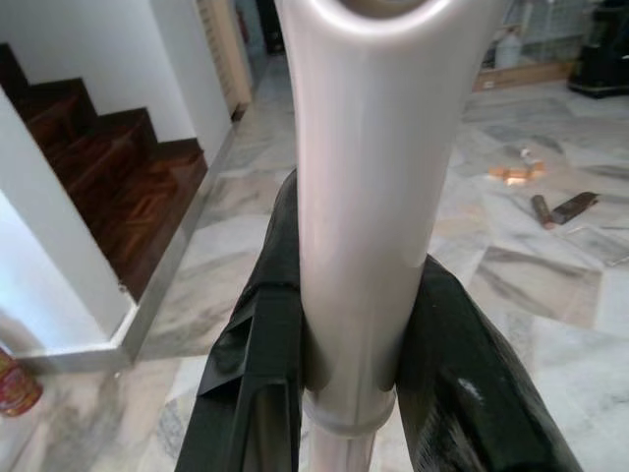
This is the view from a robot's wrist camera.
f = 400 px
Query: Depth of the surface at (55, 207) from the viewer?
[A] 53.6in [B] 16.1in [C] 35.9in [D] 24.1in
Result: C
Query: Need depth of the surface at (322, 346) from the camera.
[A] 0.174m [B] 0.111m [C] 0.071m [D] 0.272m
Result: C
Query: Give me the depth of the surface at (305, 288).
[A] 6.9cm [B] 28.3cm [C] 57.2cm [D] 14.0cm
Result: A
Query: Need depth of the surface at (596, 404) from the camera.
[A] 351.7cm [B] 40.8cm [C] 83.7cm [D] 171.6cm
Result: C
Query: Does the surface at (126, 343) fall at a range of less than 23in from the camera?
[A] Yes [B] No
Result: B
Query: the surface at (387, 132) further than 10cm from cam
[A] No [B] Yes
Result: A
